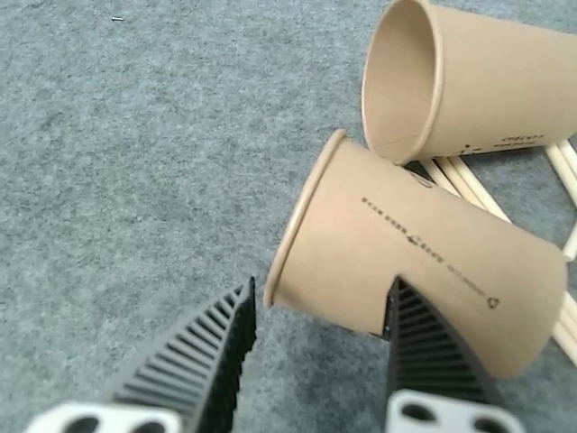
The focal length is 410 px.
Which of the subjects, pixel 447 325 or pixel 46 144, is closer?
pixel 447 325

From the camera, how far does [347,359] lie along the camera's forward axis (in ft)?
0.54

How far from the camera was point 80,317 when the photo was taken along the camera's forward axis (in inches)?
6.98

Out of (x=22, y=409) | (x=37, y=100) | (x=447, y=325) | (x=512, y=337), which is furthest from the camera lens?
(x=37, y=100)

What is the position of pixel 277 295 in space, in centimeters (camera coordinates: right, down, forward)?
(-0.4, 2.6, 13.8)

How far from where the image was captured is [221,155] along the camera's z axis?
0.715ft

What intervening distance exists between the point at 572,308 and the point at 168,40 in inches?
10.49

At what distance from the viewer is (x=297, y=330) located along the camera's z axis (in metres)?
0.17

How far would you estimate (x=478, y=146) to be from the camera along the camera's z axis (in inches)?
6.86

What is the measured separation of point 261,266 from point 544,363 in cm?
12.1

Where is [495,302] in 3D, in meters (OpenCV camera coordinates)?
(0.061, 0.025, 0.120)

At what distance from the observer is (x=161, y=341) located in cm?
9.5

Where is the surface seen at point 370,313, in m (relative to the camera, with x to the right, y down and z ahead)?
(0.026, 0.030, 0.129)

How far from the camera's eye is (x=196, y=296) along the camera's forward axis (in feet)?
0.59

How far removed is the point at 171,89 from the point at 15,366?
163 millimetres

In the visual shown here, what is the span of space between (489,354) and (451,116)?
0.09 m

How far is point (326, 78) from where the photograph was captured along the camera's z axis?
24.3 centimetres

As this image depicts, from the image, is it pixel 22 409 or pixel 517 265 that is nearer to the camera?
pixel 517 265

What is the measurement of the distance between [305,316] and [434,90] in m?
0.10

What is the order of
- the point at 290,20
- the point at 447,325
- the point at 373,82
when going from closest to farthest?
the point at 447,325 < the point at 373,82 < the point at 290,20

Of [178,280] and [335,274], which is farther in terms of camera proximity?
[178,280]

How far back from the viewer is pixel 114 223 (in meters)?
0.20

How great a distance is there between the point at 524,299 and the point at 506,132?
80 mm
